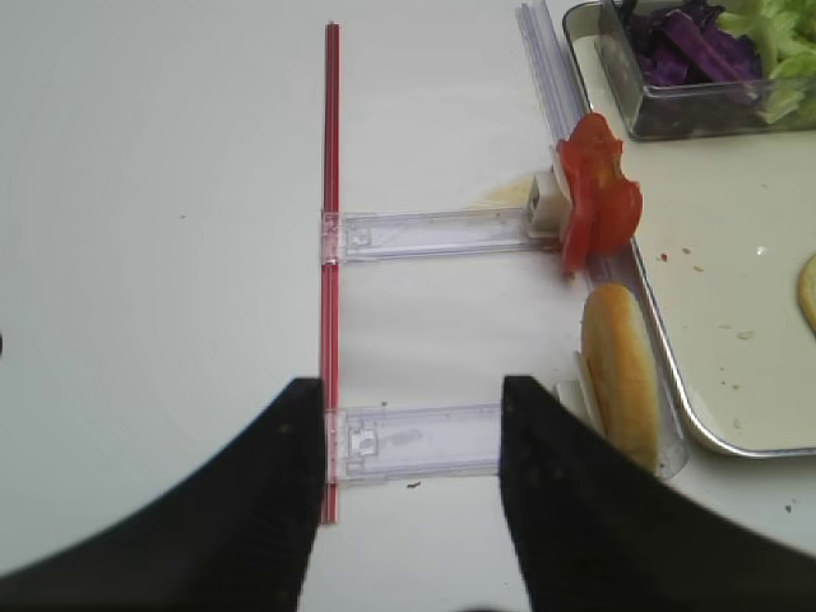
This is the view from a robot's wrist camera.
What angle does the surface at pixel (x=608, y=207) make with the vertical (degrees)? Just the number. 43
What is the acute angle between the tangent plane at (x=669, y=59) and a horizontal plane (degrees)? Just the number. 10
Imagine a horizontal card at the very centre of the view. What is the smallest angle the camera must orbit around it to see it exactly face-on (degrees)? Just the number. 31
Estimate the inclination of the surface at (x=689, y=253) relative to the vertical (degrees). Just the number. 90
